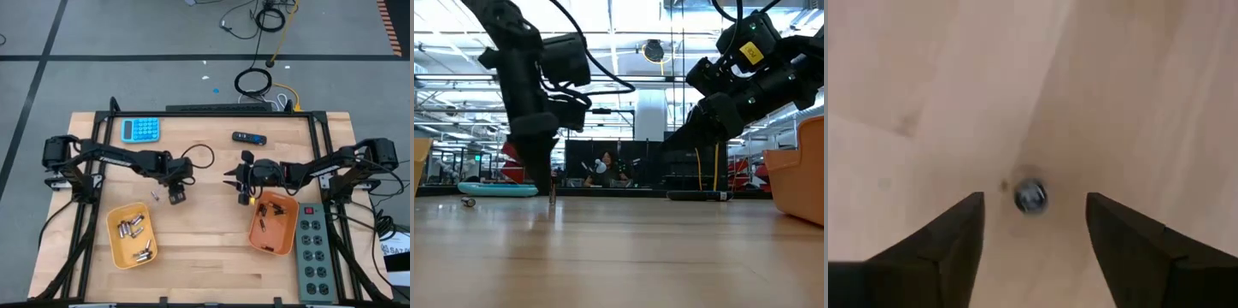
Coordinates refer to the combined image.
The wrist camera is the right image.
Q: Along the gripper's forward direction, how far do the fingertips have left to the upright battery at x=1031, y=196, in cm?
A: 0.9 cm
